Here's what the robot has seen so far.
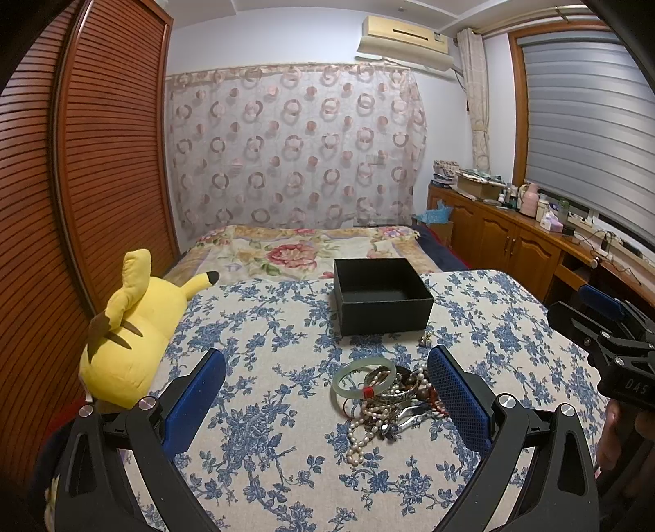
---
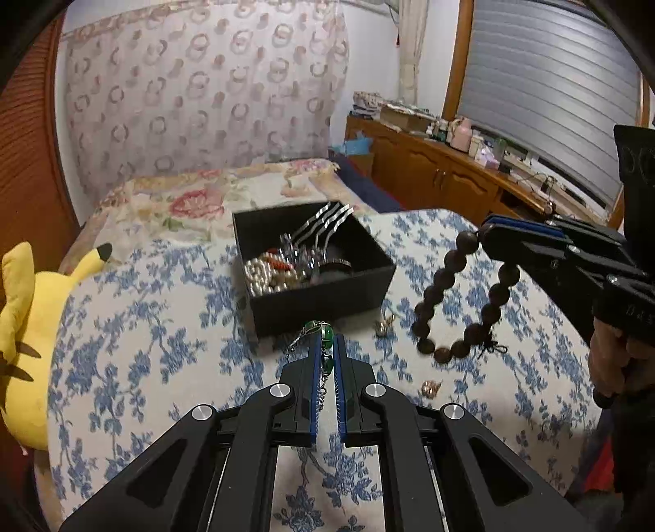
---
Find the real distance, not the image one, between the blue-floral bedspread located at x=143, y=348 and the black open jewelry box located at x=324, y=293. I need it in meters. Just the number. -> 0.18
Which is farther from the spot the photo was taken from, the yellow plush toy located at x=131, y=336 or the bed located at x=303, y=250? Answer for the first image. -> bed
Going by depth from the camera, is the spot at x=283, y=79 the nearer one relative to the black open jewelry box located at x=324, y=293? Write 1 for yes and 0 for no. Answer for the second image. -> 0
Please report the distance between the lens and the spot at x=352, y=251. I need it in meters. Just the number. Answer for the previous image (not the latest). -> 1.31
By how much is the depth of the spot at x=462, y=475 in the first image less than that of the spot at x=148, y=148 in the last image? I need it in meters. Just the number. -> 1.19
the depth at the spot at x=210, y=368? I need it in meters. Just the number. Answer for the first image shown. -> 0.09
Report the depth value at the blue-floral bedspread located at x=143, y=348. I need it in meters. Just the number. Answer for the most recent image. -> 0.18
